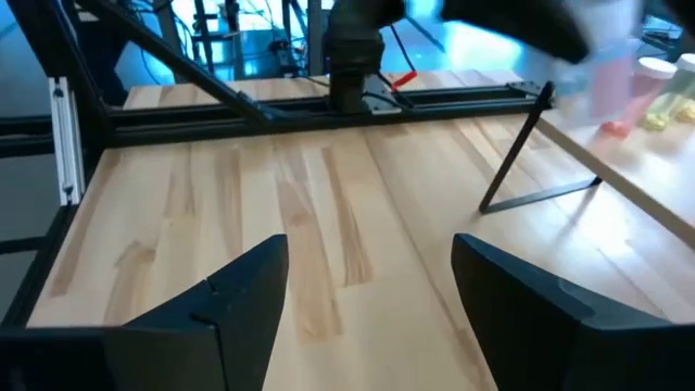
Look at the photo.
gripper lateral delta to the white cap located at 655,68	right 27 cm
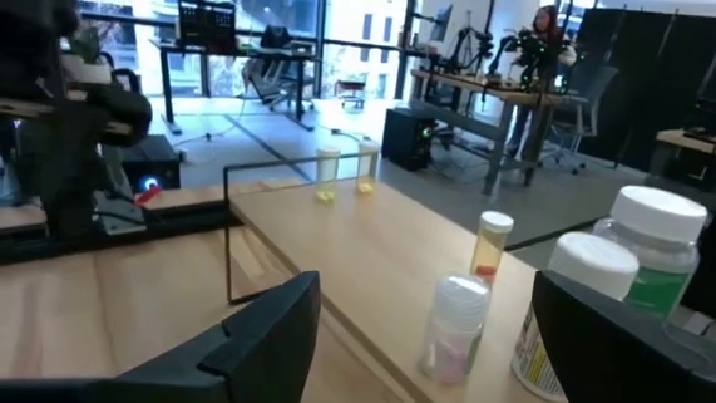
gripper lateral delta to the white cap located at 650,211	right 14 cm
